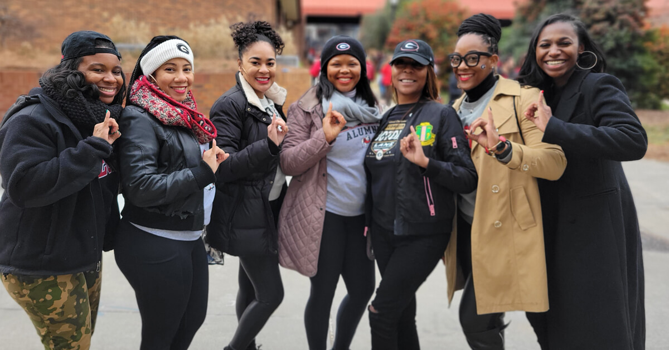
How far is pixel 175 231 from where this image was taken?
7.95ft

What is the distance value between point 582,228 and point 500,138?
0.61 metres

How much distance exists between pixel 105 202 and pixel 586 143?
2249mm

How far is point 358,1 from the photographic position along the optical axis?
31.0 m

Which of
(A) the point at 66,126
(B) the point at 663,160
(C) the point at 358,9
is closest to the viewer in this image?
(A) the point at 66,126

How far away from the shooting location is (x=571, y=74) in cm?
265

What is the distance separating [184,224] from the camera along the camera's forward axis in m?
2.43

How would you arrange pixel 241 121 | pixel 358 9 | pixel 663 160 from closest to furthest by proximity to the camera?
pixel 241 121
pixel 663 160
pixel 358 9

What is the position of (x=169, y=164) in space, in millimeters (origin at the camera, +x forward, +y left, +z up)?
(2379, 761, 50)

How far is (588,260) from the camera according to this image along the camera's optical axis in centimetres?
254

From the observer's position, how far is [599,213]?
8.26ft

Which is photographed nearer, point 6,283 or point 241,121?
point 6,283

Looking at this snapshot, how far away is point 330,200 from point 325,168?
0.18 m

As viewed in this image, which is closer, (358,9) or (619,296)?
(619,296)

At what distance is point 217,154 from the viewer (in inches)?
96.9

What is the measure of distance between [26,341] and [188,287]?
6.25 ft

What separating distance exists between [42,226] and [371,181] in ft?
5.43

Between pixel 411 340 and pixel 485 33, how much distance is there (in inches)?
72.4

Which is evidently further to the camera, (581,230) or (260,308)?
(260,308)

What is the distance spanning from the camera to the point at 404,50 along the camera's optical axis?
2.91 metres

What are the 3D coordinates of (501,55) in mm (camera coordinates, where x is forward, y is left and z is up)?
(18266, -5906, 4230)

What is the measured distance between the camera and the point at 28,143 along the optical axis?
2.05 meters

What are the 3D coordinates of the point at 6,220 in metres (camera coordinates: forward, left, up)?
(2.17, 1.38, -0.19)
